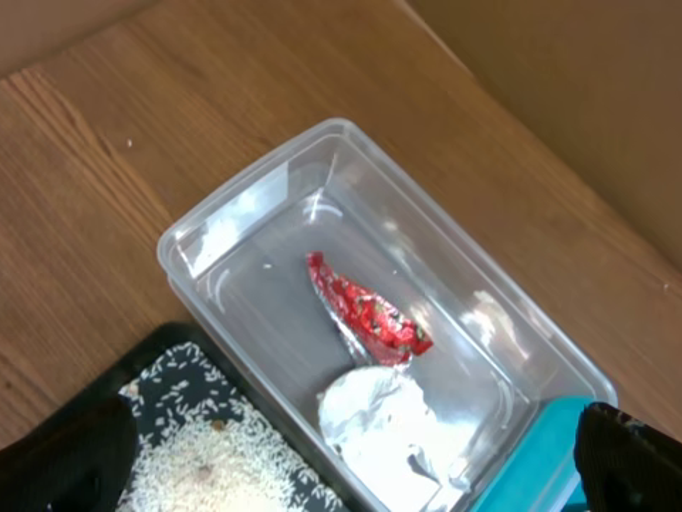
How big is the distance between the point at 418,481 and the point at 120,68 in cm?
48.9

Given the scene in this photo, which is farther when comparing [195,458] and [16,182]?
[16,182]

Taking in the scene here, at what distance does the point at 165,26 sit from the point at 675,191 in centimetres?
56.8

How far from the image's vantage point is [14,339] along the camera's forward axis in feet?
1.234

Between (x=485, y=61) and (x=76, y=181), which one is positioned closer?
(x=76, y=181)

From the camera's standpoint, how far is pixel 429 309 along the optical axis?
442mm

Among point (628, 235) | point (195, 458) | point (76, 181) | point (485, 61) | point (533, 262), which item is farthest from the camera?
point (485, 61)

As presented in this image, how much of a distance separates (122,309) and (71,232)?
0.085 meters

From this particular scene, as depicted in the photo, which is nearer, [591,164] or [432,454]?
[432,454]

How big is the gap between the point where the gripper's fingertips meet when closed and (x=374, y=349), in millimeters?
300

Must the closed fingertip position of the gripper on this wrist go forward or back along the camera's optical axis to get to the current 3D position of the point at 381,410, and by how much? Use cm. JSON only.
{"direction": "forward", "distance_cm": 25.5}

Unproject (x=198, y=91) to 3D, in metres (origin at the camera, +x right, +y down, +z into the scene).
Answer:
(-0.148, -0.170, 0.484)

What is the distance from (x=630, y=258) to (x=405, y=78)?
329 millimetres

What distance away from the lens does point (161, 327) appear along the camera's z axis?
39.4 centimetres

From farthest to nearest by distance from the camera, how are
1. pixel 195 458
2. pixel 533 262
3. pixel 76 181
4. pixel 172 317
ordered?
pixel 533 262 > pixel 76 181 > pixel 172 317 > pixel 195 458

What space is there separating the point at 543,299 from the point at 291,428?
0.283 m

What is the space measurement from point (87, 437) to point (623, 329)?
1.720ft

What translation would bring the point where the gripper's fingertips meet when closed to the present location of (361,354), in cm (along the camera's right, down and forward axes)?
(1.6, 5.1, 30.3)

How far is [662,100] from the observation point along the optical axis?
42.0 centimetres

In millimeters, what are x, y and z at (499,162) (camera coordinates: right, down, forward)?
(182, -106, 521)

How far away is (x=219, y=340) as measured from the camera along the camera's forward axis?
316 mm

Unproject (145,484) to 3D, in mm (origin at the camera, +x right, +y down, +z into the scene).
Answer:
(-148, 173, 353)

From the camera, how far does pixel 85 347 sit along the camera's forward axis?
1.255 feet

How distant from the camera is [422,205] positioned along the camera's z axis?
0.364 m

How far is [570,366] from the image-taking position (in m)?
0.344

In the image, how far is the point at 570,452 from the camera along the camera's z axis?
411mm

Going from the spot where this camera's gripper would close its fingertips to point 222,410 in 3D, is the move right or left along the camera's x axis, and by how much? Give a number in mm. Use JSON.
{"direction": "left", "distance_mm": 99}
